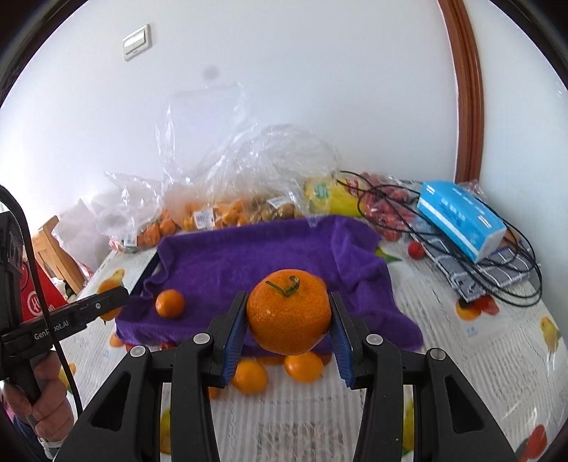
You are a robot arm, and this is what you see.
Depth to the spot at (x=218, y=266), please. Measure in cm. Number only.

33.8

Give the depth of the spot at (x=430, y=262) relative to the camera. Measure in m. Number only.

0.283

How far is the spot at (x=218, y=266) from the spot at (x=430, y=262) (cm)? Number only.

33.3

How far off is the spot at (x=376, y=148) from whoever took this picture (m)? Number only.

0.455

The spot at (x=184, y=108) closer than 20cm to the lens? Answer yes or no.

no

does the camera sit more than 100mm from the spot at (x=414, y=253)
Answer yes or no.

yes

